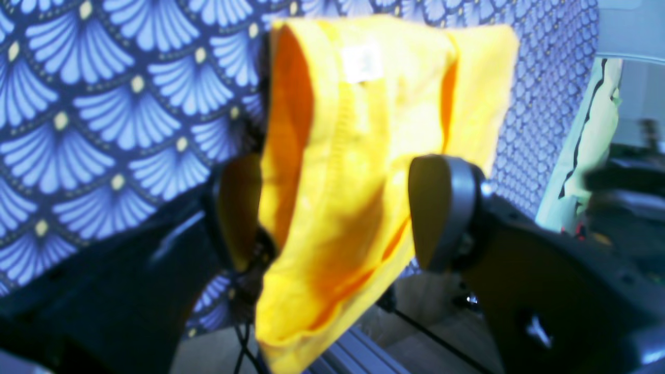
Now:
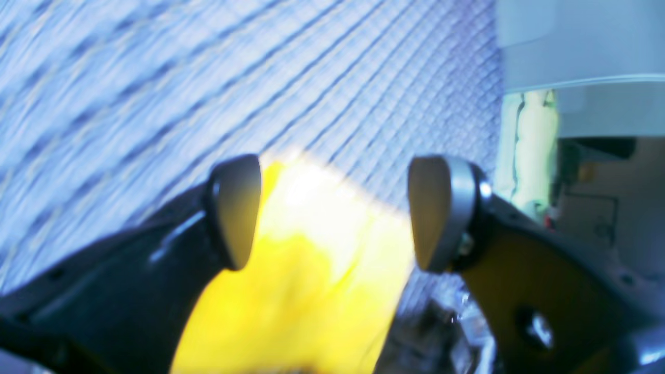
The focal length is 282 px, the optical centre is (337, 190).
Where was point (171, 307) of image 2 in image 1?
on the gripper
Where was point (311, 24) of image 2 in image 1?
out of view
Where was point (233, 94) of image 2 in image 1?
out of view
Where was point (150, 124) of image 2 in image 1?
out of view
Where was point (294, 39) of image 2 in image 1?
out of view
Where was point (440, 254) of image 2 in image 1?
on the gripper
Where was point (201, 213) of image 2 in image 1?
on the gripper
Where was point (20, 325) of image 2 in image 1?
on the gripper
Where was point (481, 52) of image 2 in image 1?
out of view
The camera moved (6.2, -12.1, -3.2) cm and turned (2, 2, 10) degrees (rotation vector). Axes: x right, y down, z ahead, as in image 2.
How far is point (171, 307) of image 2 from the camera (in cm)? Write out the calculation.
Same point in image 1: it moves with the camera, so can't triangulate
Depth by eye ≈ 6.9 cm
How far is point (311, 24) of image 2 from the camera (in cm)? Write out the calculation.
Same point in image 1: out of view, so can't triangulate
Depth by eye ≈ 24.3 cm
